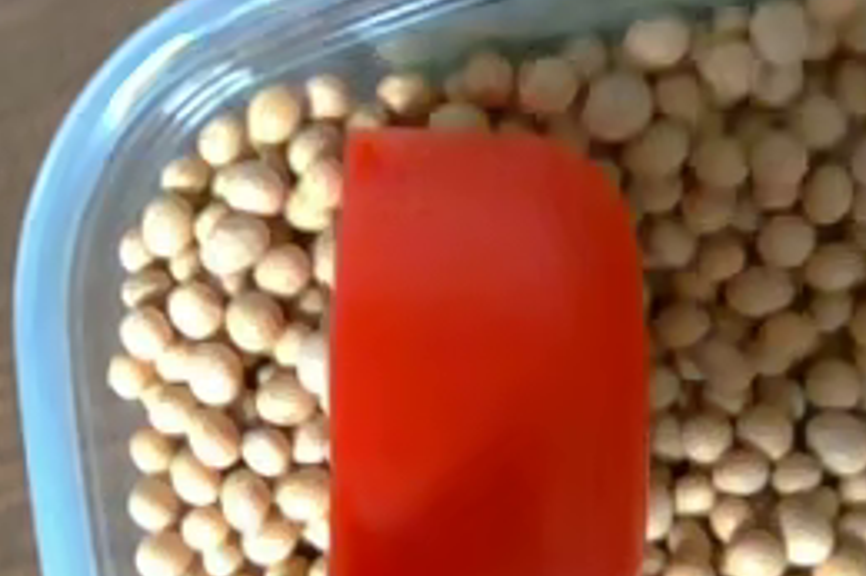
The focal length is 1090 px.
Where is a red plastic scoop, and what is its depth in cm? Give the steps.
Location: (491, 347)
Endpoints: (335, 449), (647, 459)
Span in pixels = √((647 − 335)² + (459 − 449)²) = 312 px
Actual span ≈ 3.4 cm
Distance = focal length × actual span / span in pixels = 1090 × 3.4 / 312 = 11.9 cm
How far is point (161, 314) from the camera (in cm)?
13.9
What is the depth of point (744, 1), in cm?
11.8
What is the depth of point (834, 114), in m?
0.118
